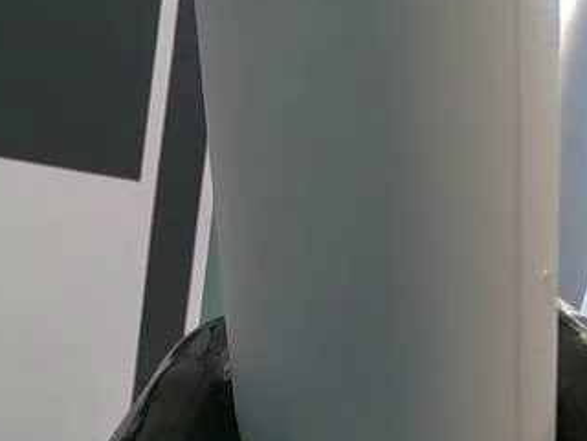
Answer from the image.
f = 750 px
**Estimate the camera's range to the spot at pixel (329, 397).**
Approximately 0.060 metres.

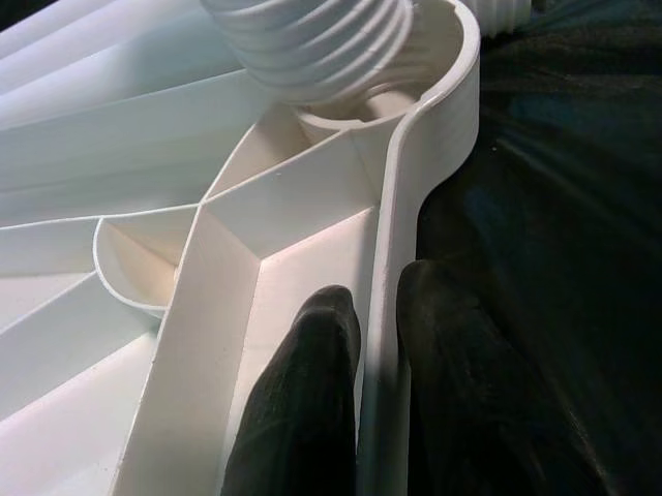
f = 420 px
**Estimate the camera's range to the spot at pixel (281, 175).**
Approximately 0.141 metres.

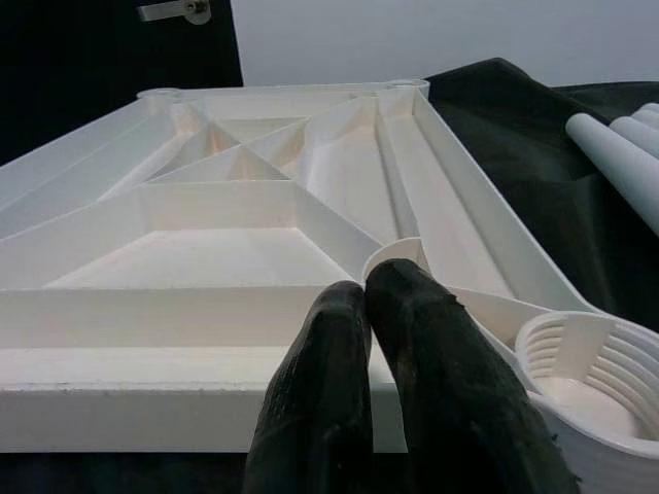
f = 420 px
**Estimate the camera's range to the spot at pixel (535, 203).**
Approximately 0.281 metres.

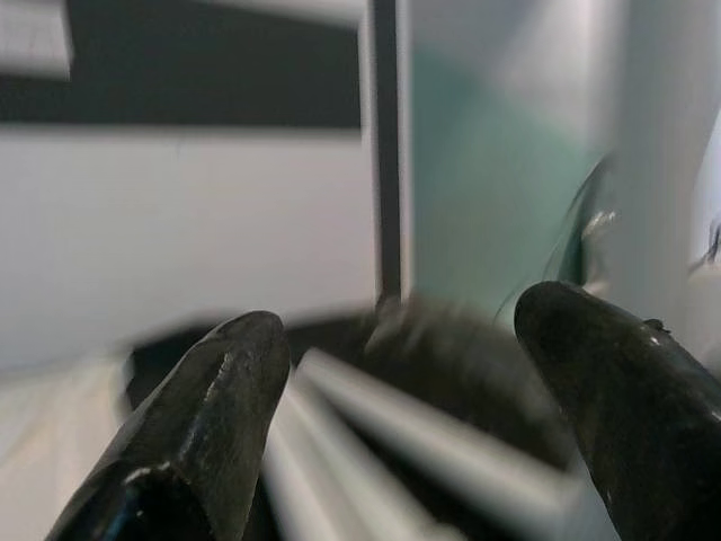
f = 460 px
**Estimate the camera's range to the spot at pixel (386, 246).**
Approximately 0.949 metres.

